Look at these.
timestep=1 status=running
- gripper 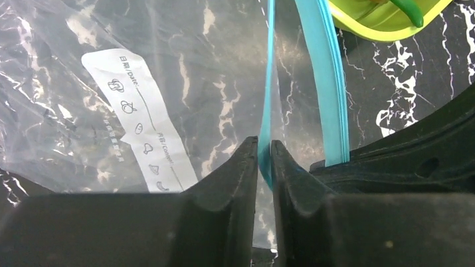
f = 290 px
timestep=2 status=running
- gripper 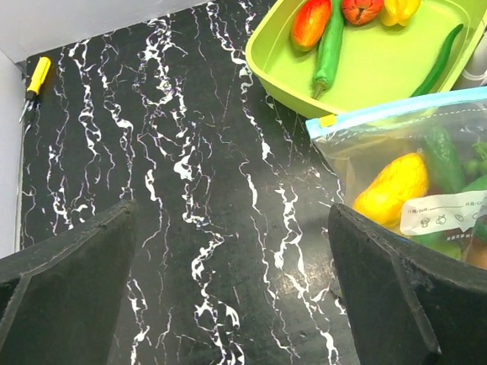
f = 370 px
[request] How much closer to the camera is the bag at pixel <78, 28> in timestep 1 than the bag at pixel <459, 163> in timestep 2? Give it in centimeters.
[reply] 4.7 cm
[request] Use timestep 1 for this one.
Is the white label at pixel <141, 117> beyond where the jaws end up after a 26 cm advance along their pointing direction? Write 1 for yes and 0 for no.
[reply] 0
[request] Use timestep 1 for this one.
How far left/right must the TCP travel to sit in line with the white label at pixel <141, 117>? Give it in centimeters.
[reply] 13.2 cm left
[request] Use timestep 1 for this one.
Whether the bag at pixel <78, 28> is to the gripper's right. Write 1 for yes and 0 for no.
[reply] 0
